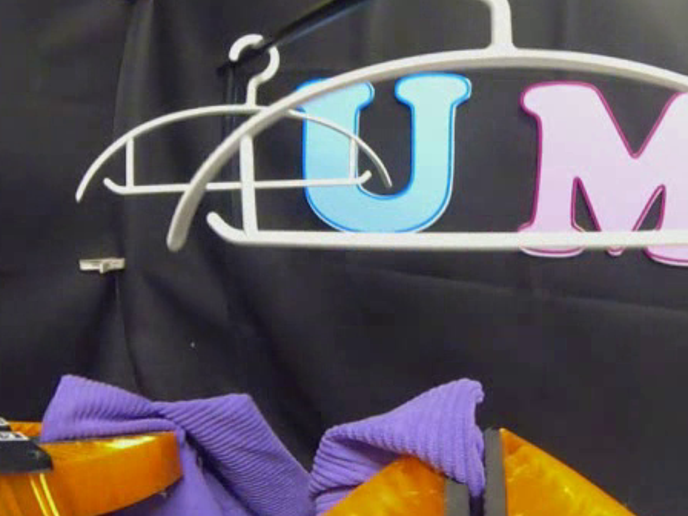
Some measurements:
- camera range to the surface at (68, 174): 104 centimetres.
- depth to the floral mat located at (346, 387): Can't see any floral mat.
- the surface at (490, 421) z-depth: 82 centimetres.
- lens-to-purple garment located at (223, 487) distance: 18 centimetres.
